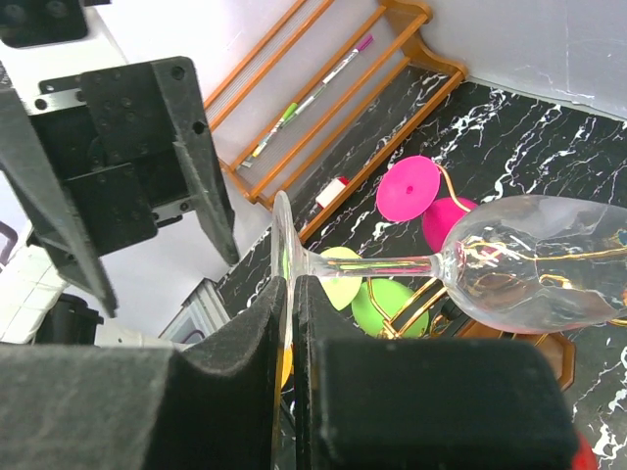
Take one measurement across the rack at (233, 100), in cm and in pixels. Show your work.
Real size ≈ 33.4 cm
Edges: (267, 34), (390, 154)
Size in the image = √((390 − 267)² + (154 − 34)²) = 172 px
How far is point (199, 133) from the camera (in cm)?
22.2
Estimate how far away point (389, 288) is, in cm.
46.8
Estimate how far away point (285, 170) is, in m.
0.916
